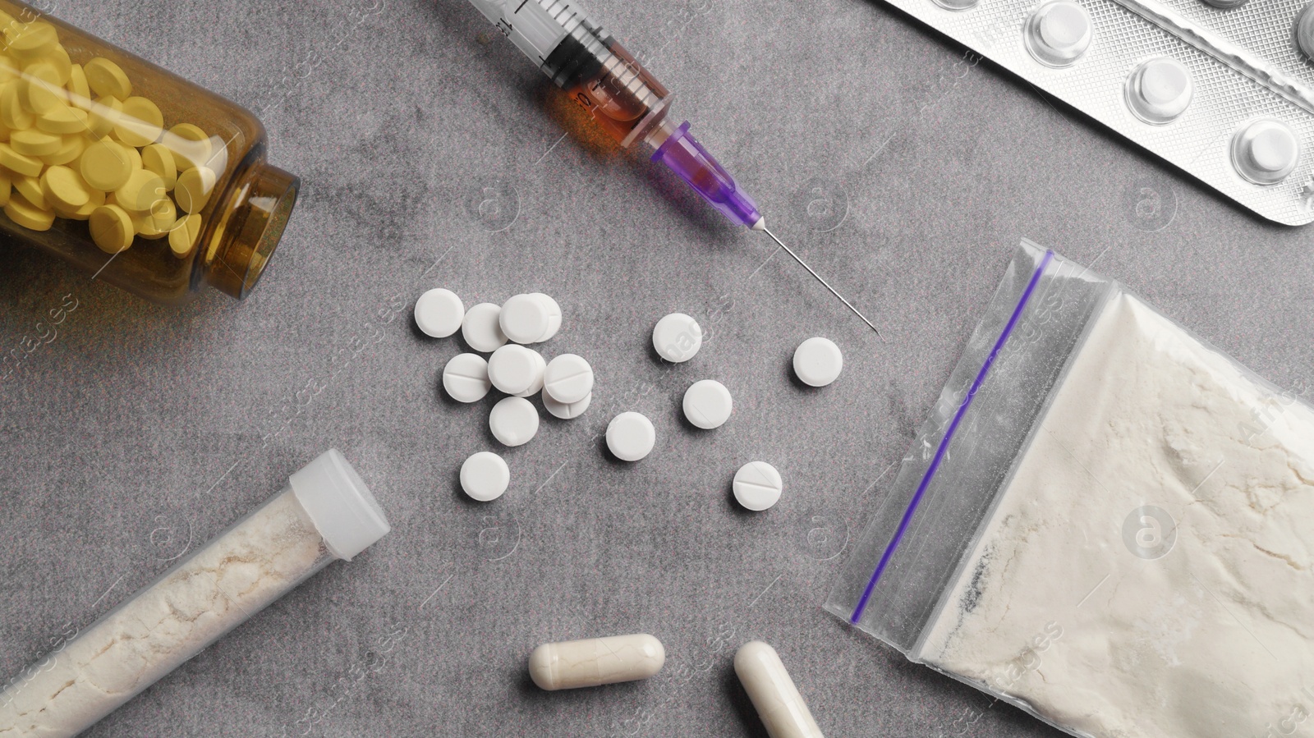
Operator: Quick check: width of the beige capsule at (595, 661)? Report lengths in meters. Return JSON.
Robot: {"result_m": 0.007}
Operator: How long is the white plastic cap at (339, 505) in actual size? Report lengths in meters. Return JSON.
Robot: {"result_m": 0.014}
Operator: Straight-line distance, the beige capsule at (595, 661) to the bottle neck opening at (250, 229)? Report lengths in meters. Return JSON.
Robot: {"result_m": 0.079}
Operator: Along its longest axis, how long is the metal needle tip at (819, 278)? Report lengths in meters. Return JSON.
Robot: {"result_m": 0.026}
Operator: Estimate the real-world distance between the white plastic cap at (339, 505) and the purple zip seal strip at (949, 437). Report lengths in meters. Return JSON.
Robot: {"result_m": 0.091}
Operator: I need the length of the bottle neck opening at (250, 229). Report lengths in meters. Return JSON.
Robot: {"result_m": 0.019}
Operator: Compare the real-world size of the beige capsule at (595, 661) and the purple zip seal strip at (949, 437). Which is larger? Return JSON.
Robot: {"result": "purple zip seal strip"}
